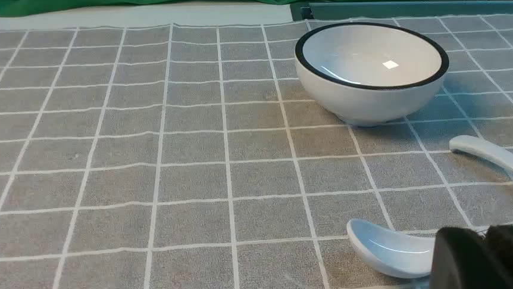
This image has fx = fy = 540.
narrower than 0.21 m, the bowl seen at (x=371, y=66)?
yes
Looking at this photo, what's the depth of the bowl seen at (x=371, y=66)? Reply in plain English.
Estimated at 0.445 m.
